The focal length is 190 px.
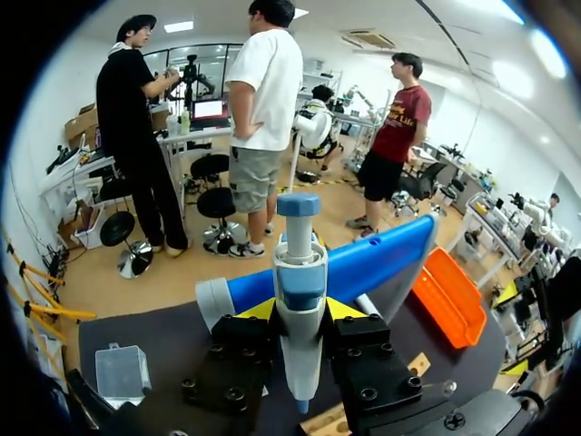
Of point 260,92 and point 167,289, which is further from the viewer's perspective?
point 167,289

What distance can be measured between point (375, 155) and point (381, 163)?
0.083 meters

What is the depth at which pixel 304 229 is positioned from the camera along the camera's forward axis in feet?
0.260

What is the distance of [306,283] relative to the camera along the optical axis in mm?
76

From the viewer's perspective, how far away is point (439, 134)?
3.640m

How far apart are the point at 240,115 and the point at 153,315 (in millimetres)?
752

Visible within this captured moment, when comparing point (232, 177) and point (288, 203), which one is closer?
point (288, 203)

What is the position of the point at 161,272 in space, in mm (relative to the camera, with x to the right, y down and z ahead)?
(-1008, 333, 1115)

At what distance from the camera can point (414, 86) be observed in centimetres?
91.8

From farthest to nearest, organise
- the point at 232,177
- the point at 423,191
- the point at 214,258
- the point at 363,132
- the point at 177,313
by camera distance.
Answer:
the point at 363,132
the point at 423,191
the point at 214,258
the point at 232,177
the point at 177,313

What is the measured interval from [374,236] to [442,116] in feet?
18.627

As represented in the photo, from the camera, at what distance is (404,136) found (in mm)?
1111

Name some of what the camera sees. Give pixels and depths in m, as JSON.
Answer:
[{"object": "pipette", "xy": [300, 272], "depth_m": 0.077}]

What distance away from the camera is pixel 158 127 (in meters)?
2.493

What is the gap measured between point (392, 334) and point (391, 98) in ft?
10.020

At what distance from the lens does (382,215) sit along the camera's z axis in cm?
209.9

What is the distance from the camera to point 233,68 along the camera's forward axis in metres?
0.541

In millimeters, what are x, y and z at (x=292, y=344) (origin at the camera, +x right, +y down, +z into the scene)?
(-4, 64, 91)
